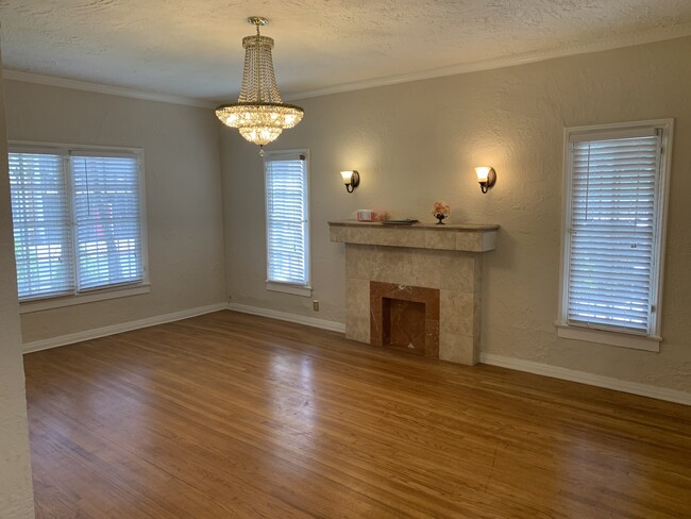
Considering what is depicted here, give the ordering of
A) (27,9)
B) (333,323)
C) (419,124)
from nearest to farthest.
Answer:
1. (27,9)
2. (419,124)
3. (333,323)

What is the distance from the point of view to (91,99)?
18.6 ft

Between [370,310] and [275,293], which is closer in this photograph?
[370,310]

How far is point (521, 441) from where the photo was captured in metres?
3.40

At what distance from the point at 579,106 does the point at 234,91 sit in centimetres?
370

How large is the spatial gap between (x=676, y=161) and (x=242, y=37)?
3.32 m

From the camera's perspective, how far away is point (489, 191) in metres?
4.79

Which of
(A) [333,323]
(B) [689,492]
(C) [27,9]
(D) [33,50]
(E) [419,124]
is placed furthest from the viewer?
(A) [333,323]

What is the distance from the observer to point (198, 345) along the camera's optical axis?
560cm

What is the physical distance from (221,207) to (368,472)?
4.89 m

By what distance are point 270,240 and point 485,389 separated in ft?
11.1

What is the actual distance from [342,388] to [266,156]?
335cm

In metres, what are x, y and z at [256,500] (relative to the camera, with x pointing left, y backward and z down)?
(0.47, -2.77, 1.27)

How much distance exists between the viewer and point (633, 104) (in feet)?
13.1

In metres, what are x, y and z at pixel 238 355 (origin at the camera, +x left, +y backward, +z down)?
(1.06, -5.23, 0.95)

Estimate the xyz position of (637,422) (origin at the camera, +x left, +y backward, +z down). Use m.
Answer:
(-2.03, -3.66, 1.13)

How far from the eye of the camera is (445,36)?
13.0 feet

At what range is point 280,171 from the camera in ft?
21.0

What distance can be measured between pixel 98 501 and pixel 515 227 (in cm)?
373

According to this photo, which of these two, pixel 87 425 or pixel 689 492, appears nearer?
pixel 689 492

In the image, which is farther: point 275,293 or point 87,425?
point 275,293

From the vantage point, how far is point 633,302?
4090mm

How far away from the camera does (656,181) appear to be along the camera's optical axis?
3.91 meters
